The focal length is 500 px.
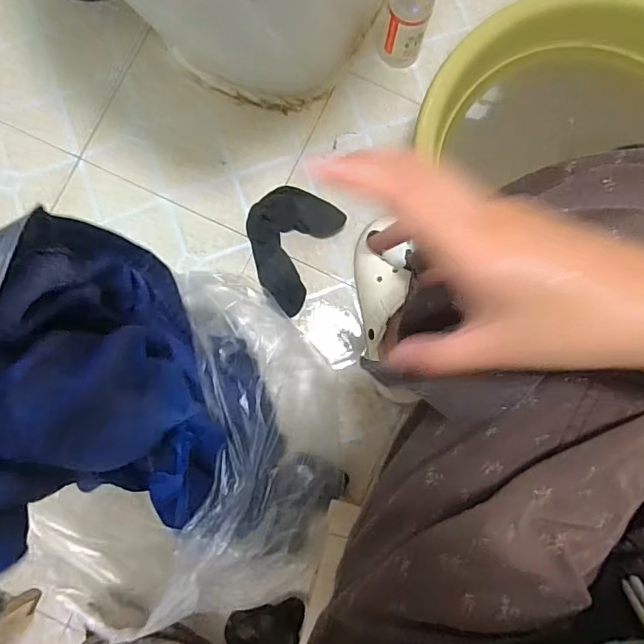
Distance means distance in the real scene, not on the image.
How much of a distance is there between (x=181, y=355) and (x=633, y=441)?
0.478 m

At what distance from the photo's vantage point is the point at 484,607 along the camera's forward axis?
30.4 cm

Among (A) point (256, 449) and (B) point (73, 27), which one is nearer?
(A) point (256, 449)

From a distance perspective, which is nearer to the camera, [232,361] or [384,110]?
[232,361]

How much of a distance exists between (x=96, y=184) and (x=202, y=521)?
0.513 metres

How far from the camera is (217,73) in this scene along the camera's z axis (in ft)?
2.437

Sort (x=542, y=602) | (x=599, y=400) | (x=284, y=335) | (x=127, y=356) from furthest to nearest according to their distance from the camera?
(x=284, y=335) → (x=127, y=356) → (x=542, y=602) → (x=599, y=400)

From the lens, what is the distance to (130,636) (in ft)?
1.679

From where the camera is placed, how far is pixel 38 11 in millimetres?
774

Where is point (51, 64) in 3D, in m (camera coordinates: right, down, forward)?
(-0.413, -0.394, 0.764)

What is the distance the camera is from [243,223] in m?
0.755

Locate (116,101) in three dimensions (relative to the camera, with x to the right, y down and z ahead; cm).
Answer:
(-31.5, -33.9, 76.8)

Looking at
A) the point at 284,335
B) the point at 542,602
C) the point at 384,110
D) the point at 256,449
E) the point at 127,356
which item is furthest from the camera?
the point at 384,110

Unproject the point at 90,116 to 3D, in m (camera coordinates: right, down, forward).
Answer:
(-0.352, -0.312, 0.761)

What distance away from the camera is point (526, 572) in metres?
0.294

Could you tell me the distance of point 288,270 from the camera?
0.712 meters

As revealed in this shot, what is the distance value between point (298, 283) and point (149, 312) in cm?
21.5

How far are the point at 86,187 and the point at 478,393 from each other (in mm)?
685

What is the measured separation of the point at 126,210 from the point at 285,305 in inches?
11.03

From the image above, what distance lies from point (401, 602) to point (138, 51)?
819 millimetres

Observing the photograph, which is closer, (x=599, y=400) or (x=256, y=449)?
(x=599, y=400)

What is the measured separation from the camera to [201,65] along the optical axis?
73.5 cm

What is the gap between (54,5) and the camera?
0.774 meters
